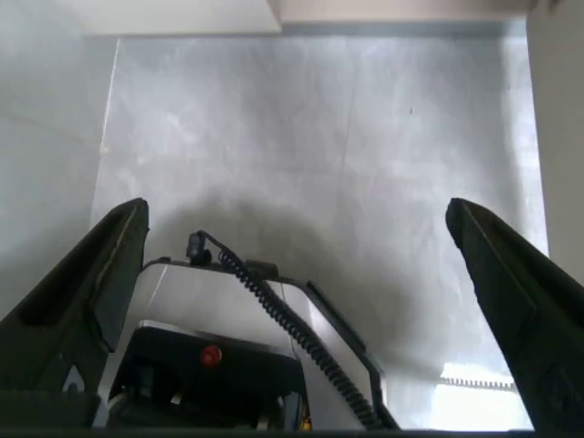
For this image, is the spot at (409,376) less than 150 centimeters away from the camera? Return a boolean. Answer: true
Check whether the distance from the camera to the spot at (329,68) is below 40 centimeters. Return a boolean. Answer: false
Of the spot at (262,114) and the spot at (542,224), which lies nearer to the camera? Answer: The closer one is the spot at (542,224).
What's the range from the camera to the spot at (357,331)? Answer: Maybe 75.2 centimeters.
